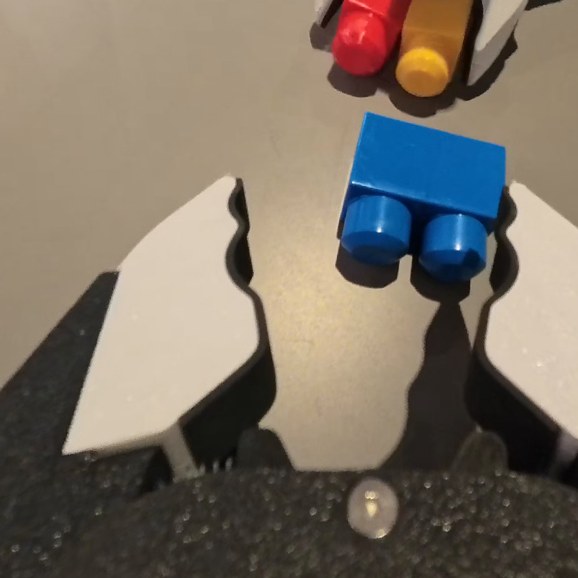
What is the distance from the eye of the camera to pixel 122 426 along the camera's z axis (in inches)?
2.80

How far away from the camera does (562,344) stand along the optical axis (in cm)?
6.9

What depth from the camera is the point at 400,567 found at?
0.162 feet

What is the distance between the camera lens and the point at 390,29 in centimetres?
19.2

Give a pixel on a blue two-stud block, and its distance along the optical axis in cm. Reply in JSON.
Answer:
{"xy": [425, 183], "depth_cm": 15.8}

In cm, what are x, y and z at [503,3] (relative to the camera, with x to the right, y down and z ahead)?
(10.6, -14.2, 17.5)

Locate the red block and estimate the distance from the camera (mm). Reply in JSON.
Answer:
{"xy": [369, 22], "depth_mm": 187}

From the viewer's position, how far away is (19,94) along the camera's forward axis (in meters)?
0.20

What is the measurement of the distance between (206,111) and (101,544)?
18.7 cm

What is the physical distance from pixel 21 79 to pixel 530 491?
0.805ft

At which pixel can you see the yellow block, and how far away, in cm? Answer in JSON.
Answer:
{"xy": [433, 33], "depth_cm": 18.4}

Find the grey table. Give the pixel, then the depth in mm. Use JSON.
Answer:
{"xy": [87, 33], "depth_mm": 218}

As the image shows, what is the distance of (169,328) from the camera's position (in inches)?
3.30

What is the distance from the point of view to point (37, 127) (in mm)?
200

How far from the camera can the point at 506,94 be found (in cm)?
21.2

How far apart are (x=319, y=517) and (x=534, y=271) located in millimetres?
62

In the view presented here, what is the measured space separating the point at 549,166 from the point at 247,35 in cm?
17.8

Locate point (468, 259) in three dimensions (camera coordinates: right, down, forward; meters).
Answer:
(0.070, -0.012, 0.154)
